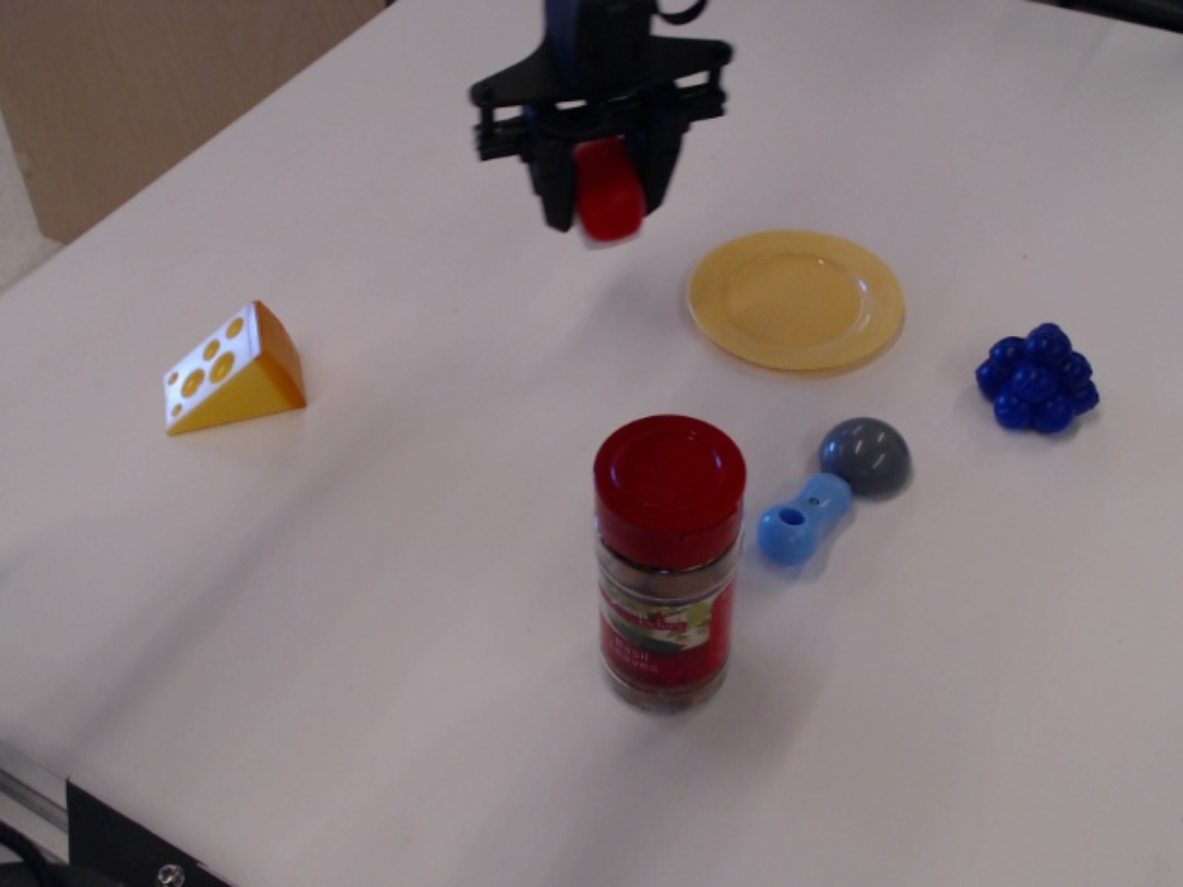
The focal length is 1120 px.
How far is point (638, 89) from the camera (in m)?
0.424
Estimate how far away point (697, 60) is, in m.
0.434
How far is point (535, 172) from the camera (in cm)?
44.2
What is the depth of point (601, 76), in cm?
41.3
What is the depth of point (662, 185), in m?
0.469
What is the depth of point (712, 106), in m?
0.451
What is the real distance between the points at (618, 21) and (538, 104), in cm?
4.4
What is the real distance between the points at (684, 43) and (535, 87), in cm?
6.4
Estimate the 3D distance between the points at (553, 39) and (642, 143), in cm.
5.6
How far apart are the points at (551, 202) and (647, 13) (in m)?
0.089
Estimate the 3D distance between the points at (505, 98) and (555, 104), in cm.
1.9
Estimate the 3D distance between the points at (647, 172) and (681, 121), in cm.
3.1
